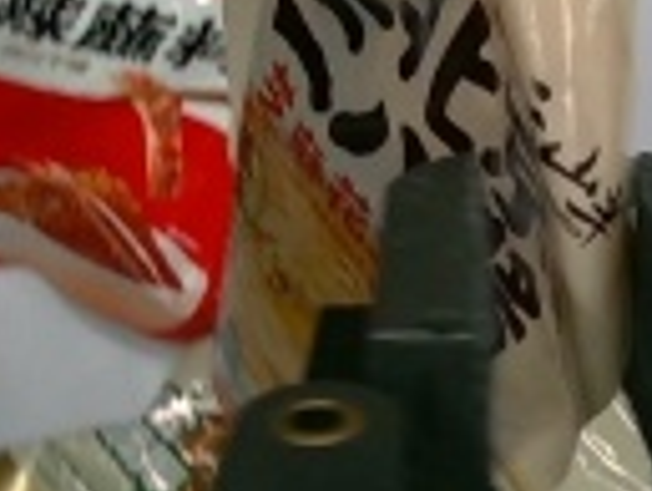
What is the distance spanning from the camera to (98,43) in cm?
33.5

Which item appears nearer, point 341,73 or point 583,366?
point 583,366

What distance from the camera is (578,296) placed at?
0.093 meters

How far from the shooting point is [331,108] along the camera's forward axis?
5.15 inches

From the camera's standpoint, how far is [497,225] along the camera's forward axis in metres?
0.100

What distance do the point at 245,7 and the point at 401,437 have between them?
0.088 metres

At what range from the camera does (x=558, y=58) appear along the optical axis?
0.278 feet

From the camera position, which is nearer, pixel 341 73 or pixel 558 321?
pixel 558 321

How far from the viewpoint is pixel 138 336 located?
0.967 feet

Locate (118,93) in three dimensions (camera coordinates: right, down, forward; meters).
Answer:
(-0.057, -0.043, 0.314)

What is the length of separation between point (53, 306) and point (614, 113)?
9.16 inches

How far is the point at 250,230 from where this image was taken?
0.171m

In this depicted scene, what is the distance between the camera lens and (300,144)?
5.62 inches

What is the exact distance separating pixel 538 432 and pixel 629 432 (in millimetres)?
178

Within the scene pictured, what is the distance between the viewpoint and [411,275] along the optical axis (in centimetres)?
8.2

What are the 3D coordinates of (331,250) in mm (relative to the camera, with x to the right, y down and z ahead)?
(1, 1, 151)

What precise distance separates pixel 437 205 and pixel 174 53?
25.0 centimetres

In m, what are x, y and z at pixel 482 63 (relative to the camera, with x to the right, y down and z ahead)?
(0.014, -0.016, 0.096)
